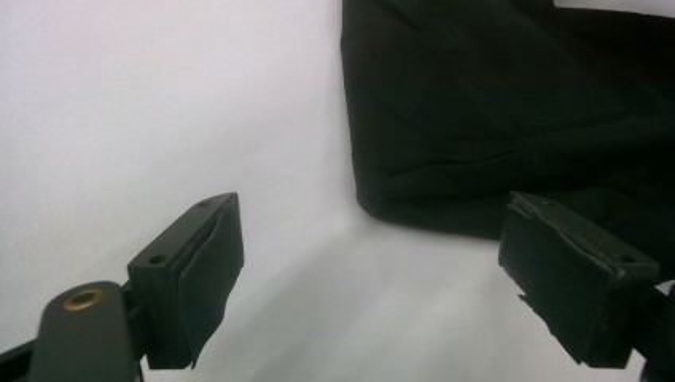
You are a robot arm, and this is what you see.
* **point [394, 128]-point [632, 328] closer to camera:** Point [632, 328].
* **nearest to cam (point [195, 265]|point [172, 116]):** Point [195, 265].
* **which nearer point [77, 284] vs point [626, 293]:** Point [626, 293].
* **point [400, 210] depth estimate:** 15.1cm.
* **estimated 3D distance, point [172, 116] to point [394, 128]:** 11.3cm.
